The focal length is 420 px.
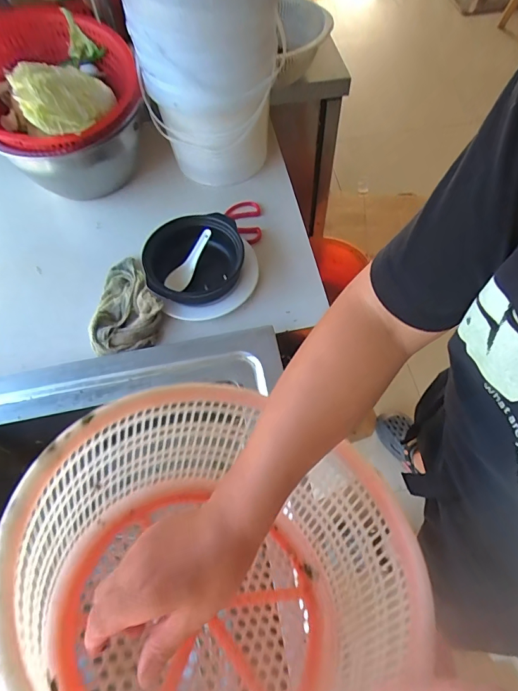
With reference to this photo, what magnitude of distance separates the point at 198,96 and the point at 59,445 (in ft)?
1.837

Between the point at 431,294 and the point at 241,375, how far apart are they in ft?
1.187

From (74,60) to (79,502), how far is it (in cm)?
81.1

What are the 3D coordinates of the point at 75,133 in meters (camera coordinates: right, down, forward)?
(-0.287, -0.332, 0.657)

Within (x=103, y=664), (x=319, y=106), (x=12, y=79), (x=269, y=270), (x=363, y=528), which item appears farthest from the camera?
(x=319, y=106)

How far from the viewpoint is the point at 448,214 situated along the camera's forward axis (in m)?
0.286

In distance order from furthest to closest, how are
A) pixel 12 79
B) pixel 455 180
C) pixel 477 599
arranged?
pixel 12 79, pixel 477 599, pixel 455 180

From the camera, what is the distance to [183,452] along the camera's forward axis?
1.497 feet

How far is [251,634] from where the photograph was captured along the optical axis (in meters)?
0.380

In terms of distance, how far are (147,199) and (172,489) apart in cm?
58.5

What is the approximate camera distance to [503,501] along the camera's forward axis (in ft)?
1.058

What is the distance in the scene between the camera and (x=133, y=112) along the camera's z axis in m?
0.713

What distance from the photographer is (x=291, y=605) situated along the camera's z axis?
0.411 metres

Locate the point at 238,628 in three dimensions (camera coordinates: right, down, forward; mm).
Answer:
(-18, 251, 381)

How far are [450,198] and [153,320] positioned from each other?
19.07 inches

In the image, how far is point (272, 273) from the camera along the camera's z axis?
740mm

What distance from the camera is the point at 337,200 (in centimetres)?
162.9

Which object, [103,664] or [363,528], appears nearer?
[103,664]

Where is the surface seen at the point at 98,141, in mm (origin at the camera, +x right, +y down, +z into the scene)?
(-266, -339, 697)

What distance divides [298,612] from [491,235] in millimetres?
374

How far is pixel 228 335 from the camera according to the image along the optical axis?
0.649 metres

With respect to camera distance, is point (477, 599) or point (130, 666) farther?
point (477, 599)

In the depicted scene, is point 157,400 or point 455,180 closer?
point 455,180
